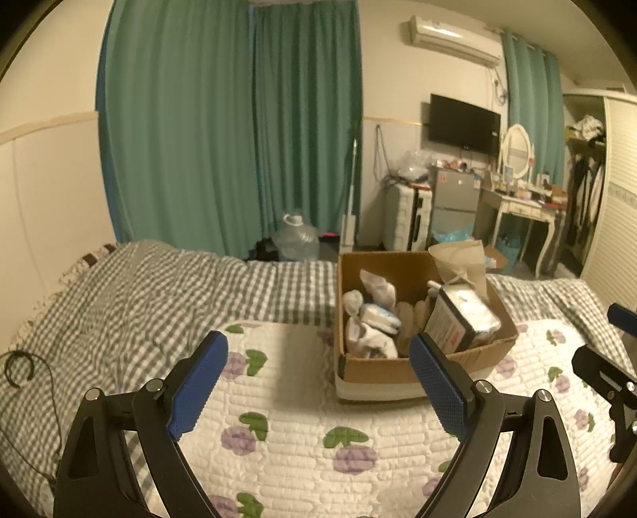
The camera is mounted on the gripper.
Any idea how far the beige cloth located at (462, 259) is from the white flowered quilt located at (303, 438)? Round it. 0.30 m
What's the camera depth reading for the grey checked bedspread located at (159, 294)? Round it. 0.44 m
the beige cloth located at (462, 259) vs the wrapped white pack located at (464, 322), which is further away the beige cloth
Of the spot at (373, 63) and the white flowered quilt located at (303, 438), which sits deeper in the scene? the spot at (373, 63)
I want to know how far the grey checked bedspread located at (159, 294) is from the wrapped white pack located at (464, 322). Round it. 0.53 m
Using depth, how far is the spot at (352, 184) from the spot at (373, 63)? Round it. 1.14 m
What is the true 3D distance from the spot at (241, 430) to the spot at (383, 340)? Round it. 0.21 m
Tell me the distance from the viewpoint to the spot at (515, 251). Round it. 1.63 m
